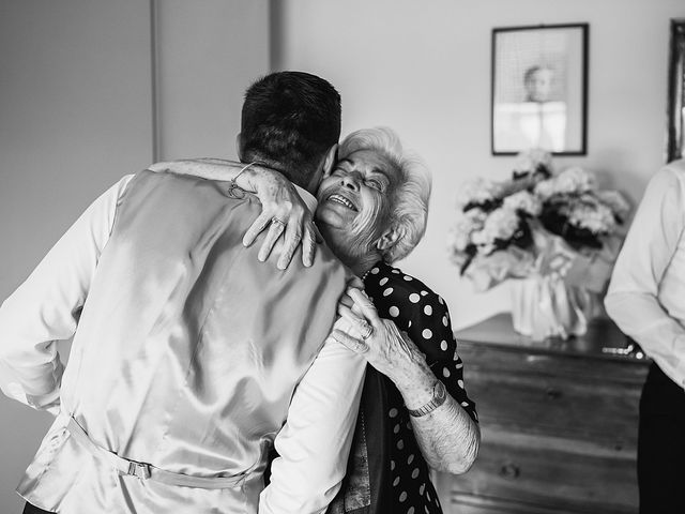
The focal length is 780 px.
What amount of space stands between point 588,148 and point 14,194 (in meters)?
2.34

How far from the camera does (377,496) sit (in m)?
1.31

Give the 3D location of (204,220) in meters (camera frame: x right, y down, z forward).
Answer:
(-0.21, -0.06, 1.21)

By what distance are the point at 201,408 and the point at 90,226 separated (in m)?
0.35

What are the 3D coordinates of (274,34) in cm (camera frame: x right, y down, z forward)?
(-35, -114, 400)

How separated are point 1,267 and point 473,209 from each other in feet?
5.86

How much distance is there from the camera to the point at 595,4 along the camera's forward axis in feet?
11.1

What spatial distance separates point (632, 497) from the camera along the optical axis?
2.86 meters

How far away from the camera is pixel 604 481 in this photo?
2.90 m

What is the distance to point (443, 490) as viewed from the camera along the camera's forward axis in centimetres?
315

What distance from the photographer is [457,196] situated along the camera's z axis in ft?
10.6

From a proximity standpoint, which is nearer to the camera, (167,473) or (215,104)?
(167,473)

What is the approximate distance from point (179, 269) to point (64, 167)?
6.22 ft

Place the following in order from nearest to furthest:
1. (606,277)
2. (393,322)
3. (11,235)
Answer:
(393,322)
(11,235)
(606,277)

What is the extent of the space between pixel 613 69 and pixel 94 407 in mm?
2861

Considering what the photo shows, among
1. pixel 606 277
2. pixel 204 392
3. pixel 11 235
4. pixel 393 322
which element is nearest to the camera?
pixel 204 392

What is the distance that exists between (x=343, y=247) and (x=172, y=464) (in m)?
0.56

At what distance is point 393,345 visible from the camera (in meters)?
1.32

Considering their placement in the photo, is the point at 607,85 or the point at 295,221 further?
the point at 607,85

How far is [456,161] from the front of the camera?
367 centimetres

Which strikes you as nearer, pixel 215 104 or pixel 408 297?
pixel 408 297

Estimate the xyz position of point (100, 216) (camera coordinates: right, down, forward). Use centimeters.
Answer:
(-39, -6, 126)

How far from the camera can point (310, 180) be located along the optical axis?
4.74 ft
